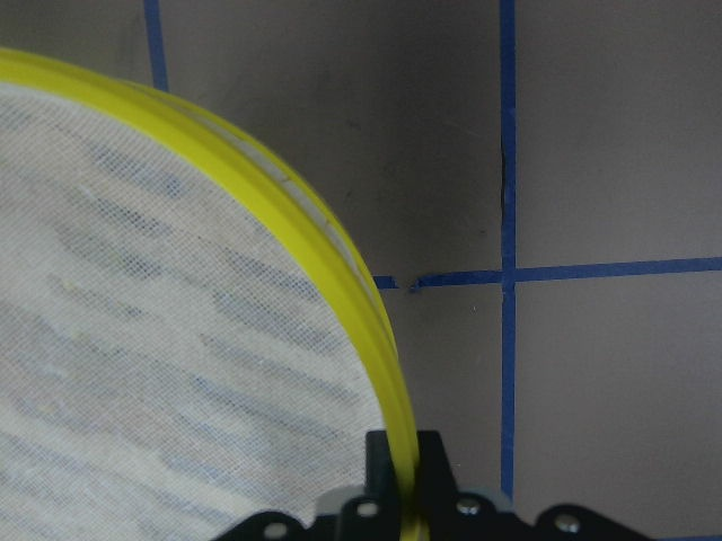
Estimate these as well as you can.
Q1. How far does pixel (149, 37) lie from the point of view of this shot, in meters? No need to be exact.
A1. approx. 0.35 m

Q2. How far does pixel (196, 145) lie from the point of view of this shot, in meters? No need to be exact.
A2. approx. 0.11 m

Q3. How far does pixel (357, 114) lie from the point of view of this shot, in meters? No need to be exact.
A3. approx. 0.36 m

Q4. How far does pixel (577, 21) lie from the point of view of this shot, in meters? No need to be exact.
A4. approx. 0.35 m

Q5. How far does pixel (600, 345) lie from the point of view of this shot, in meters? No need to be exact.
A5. approx. 0.40 m

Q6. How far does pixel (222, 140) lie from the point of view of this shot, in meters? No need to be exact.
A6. approx. 0.11 m

